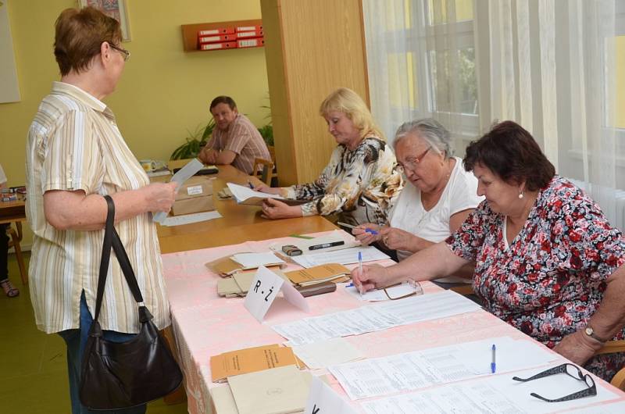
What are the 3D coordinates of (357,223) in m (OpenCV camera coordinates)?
(0.25, 0.09, 3.92)

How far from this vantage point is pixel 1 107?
7438 mm

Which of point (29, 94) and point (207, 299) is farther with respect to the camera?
point (29, 94)

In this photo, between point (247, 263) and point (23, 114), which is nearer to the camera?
point (247, 263)

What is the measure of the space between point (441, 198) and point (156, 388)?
4.80ft

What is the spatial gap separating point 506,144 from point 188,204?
95.2 inches

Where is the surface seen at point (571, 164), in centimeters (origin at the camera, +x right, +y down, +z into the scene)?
(113, -19, 313)

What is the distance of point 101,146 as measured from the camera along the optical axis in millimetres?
2049

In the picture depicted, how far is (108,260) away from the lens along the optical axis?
2035 millimetres

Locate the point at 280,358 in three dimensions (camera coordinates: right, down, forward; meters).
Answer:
(-0.08, 0.39, 1.82)

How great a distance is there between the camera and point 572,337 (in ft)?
6.86

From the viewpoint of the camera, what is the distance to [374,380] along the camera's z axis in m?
1.67

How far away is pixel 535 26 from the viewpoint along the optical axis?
319cm

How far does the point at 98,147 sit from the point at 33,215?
0.28 metres

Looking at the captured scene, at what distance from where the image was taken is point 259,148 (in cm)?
670

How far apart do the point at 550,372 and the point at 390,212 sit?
1.82 m

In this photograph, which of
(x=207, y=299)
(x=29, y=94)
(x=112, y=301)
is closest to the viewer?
(x=112, y=301)

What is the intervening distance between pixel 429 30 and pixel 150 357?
2.75 meters

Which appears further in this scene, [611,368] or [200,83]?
[200,83]

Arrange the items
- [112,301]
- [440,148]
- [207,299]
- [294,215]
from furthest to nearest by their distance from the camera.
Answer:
1. [294,215]
2. [440,148]
3. [207,299]
4. [112,301]

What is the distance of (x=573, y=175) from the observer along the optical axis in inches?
123

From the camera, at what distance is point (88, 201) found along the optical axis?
1.97 metres

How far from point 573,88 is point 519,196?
964 mm
